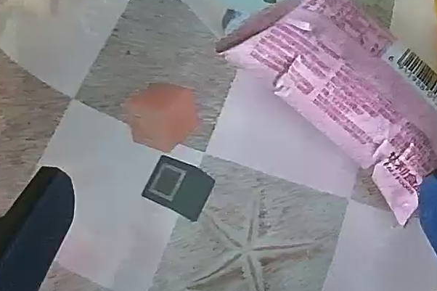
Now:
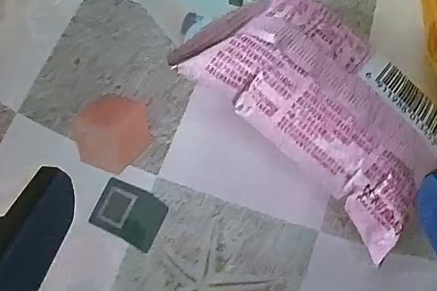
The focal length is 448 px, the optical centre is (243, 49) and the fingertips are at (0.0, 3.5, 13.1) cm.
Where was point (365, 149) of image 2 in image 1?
[390, 120]
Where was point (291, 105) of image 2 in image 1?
[325, 84]
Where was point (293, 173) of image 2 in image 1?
[327, 145]
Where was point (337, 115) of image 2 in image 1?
[366, 92]
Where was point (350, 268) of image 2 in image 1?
[377, 232]
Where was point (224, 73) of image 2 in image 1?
[266, 57]
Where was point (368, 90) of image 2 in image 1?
[391, 71]
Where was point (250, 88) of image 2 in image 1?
[289, 70]
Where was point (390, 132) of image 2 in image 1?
[411, 106]
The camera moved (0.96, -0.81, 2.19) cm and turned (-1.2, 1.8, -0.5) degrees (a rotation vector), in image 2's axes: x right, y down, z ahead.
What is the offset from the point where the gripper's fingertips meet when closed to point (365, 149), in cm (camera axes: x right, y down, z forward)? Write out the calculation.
In image 1: (390, 120)
Lens distortion: small
Without the rotation = (390, 120) rotated by (1.2, -1.8, 0.5) degrees = (374, 111)
Parallax in y = 111 − 149 = -38 px
Pixels from centre = 111 − 49 = 62 px
Depth = (focal length × move down − pixels from centre × move ahead) ÷ parallax = (448 × (-0.81) − 62 × 2.19) ÷ (-38) = (-362.88 − 135.78) ÷ (-38) = -498.66 ÷ (-38) = 13.1 cm
Right of the camera ≈ 3.7 cm
Down from the camera ≈ 3.0 cm
Offset = (right, down, depth) − fingertips = (3.7, 3.0, 13.1) − (0.0, 3.5, 13.1) = (3.7, -0.5, 0.0) cm
Would the fingertips close on that exact spot? maybe
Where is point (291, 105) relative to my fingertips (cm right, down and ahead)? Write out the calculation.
In image 1: (325, 84)
Lens distortion: small
Without the rotation = (325, 84) rotated by (1.2, -1.8, 0.5) degrees = (310, 75)
Parallax in y = 75 − 105 = -30 px
Pixels from centre = 75 − 49 = 26 px
Depth = (focal length × move down − pixels from centre × move ahead) ÷ parallax = (448 × (-0.81) − 26 × 2.19) ÷ (-30) = (-362.88 − 56.94) ÷ (-30) = -419.82 ÷ (-30) = 14.0 cm
Right of the camera = (x − centre x) × depth ÷ focal length = (291 − 243) × 14.0 ÷ 448 = 1.5 cm
Down from the camera = (y − centre y) × depth ÷ focal length = (105 − 49) × 14.0 ÷ 448 = 1.8 cm
Offset = (right, down, depth) − fingertips = (1.5, 1.8, 14.0) − (0.0, 3.5, 13.1) = (1.5, -1.7, 0.9) cm
Would the fingertips close on that exact spot? maybe
